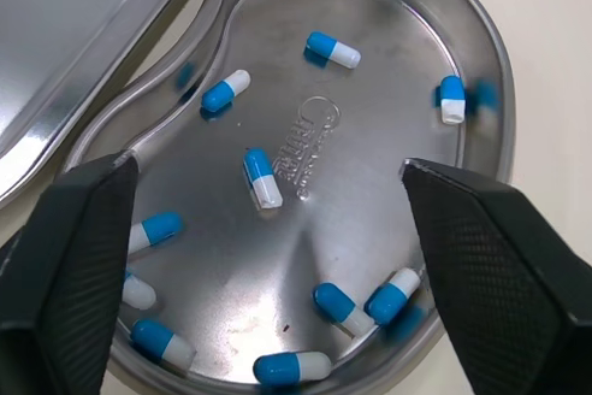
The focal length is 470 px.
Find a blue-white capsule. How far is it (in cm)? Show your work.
Position in the image: (288, 369)
Edges: (253, 371), (331, 367)
Size in pixels = sqrt((331 - 253)**2 + (371 - 367)**2) = 78 px
Physical size ~ 2.2 cm
Depth = focal length * physical size / size in pixels = 470 * 2.2 / 78 = 13.3 cm
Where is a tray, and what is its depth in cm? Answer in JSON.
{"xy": [234, 279], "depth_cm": 14.8}
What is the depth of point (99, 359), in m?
0.073
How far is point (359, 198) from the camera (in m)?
0.165
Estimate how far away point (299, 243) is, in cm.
15.5
